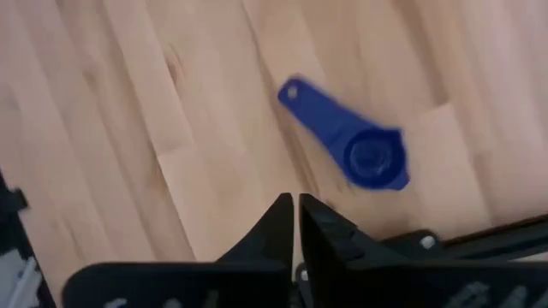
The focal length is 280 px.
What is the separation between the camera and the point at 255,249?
0.062m

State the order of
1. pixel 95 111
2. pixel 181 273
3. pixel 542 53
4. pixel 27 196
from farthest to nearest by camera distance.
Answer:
pixel 27 196 → pixel 95 111 → pixel 542 53 → pixel 181 273

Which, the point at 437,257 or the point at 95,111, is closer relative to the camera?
the point at 437,257

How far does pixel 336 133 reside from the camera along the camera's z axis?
23.5 centimetres

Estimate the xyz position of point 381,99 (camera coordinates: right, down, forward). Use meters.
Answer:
(0.098, -0.050, 0.246)

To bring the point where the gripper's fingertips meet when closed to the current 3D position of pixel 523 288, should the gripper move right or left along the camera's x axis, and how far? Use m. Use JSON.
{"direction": "right", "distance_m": 0.021}

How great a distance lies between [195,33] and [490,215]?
0.318 meters

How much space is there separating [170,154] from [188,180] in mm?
32

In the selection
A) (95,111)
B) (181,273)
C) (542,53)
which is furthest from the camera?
(95,111)

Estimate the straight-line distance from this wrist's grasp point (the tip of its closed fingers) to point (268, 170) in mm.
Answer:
161

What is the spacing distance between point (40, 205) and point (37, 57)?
0.167 metres

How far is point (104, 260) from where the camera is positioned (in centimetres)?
31.1

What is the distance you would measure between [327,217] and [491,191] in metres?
0.236

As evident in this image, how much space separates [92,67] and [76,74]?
0.86 inches

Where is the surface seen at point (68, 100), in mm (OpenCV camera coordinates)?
(-220, -60, 298)

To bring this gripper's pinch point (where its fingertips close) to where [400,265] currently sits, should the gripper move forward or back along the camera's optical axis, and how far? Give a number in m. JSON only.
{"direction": "back", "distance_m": 0.070}

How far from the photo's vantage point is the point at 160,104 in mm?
281

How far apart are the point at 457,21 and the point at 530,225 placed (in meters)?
0.182

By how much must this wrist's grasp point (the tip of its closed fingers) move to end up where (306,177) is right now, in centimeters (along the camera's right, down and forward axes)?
(2.3, 0.2, 15.5)

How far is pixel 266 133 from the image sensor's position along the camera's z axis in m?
0.266

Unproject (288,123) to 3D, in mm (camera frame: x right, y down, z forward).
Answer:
(17, -30, 262)

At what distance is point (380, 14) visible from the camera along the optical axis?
0.786ft

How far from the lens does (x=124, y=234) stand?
30.3cm

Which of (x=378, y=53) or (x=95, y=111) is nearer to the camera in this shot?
(x=378, y=53)

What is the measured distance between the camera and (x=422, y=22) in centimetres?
23.5

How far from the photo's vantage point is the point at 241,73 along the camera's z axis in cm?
26.4

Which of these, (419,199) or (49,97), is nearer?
(419,199)
